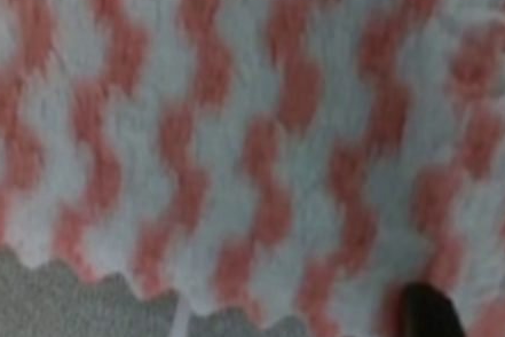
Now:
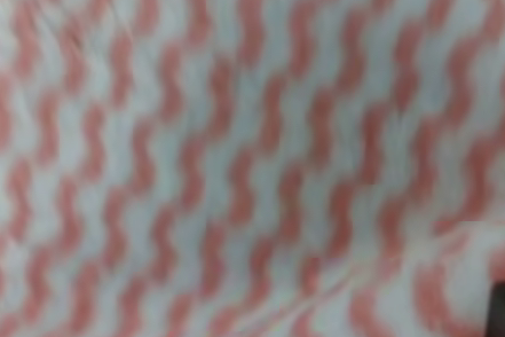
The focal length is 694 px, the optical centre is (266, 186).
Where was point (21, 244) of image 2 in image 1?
out of view
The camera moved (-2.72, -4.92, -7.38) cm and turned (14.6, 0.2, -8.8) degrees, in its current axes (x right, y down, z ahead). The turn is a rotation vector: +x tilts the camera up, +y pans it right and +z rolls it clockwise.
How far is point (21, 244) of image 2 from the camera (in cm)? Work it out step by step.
In image 1: out of view, so can't triangulate
Depth ≈ 18.2 cm
